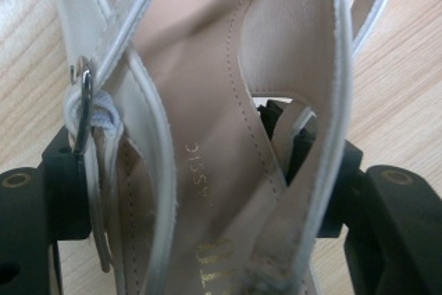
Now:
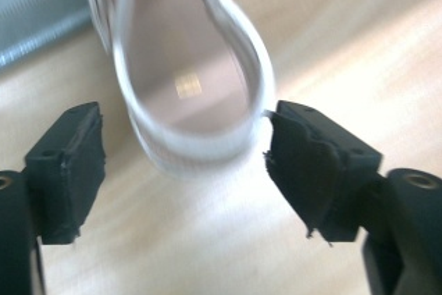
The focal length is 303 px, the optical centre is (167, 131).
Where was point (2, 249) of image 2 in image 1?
on the gripper
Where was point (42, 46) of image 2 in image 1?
out of view
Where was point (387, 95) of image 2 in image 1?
out of view
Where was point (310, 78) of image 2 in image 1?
out of view
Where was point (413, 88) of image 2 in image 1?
out of view
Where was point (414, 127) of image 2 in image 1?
out of view
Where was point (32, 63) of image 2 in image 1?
out of view
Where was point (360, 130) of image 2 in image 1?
out of view
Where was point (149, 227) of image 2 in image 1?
out of view
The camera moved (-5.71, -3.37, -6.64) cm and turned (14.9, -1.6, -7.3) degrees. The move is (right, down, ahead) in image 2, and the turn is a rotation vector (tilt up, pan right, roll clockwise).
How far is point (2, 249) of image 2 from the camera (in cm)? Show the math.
Match in image 1: it moves with the camera, so can't triangulate
Estimated depth ≈ 5.5 cm
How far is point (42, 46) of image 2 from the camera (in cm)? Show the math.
Match in image 1: out of view, so can't triangulate
Estimated depth ≈ 16.9 cm
